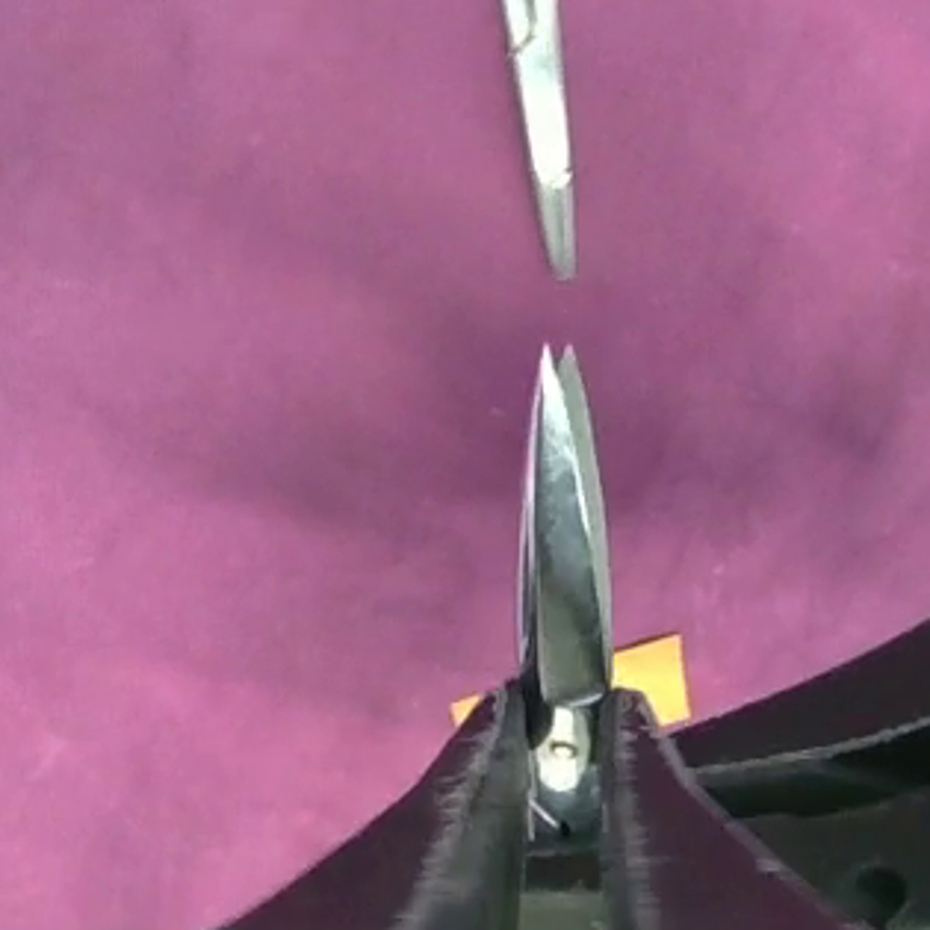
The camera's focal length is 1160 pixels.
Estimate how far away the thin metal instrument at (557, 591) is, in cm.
13.6
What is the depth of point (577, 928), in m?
0.167
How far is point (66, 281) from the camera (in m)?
0.185
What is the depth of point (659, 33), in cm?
20.1
